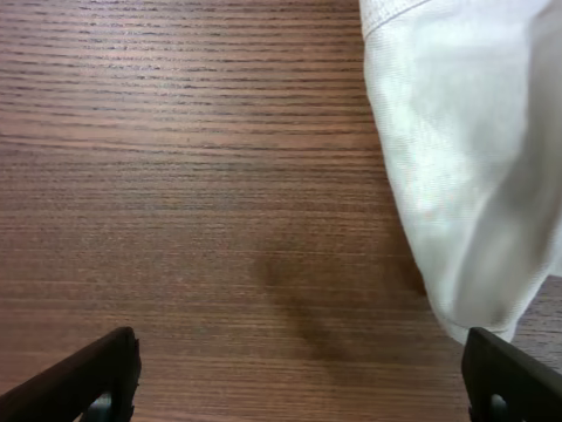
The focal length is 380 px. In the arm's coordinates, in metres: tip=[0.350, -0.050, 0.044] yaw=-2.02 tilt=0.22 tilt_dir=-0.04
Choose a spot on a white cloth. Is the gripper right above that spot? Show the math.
White cloth: at (522, 87)
Spot straight below the gripper: (314, 262)
Error right in the image: about 0.068 m
Error up in the image: about 0.066 m
Image right, in the arm's axes = (cos(yaw), sin(yaw)) = (cos(-2.02), sin(-2.02)) = (-0.434, -0.901)
Image up, in the arm's axes = (-sin(yaw), cos(yaw)) = (0.901, -0.434)
Move = error right * image right + error up * image up = 0.068 * (-0.434, -0.901) + 0.066 * (0.901, -0.434) = (0.030, -0.090) m
Goal = tip + move = (0.350, -0.050) + (0.030, -0.090) = (0.380, -0.140) m
Length of the move = sqrt(0.030^2 + (-0.090)^2) = 0.095 m
Lined up (within 0.02 m)? 0.095 >= 0.02, so no
